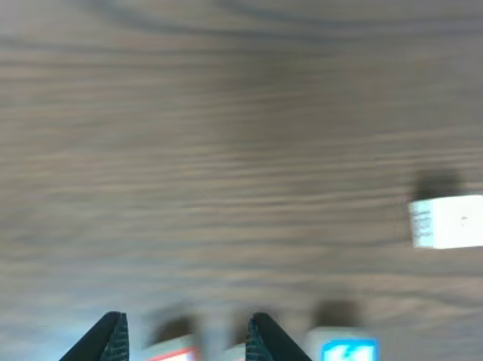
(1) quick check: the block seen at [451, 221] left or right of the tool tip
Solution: right
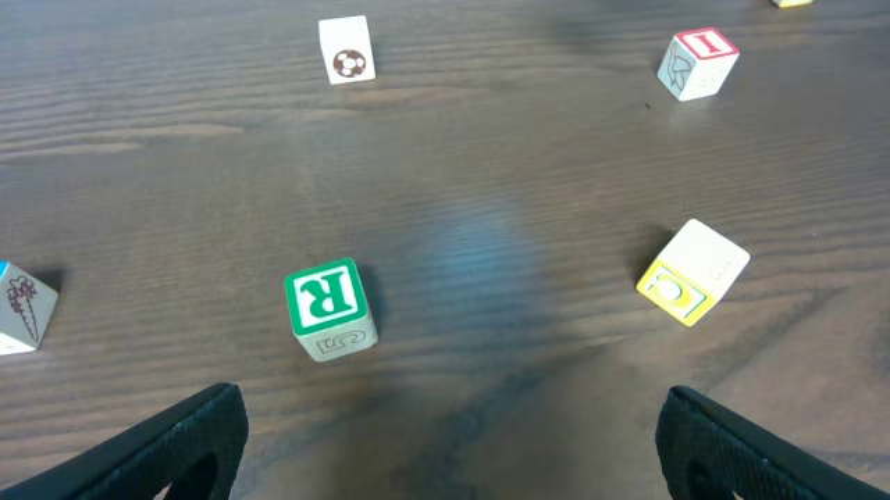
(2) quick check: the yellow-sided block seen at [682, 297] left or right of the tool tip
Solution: right
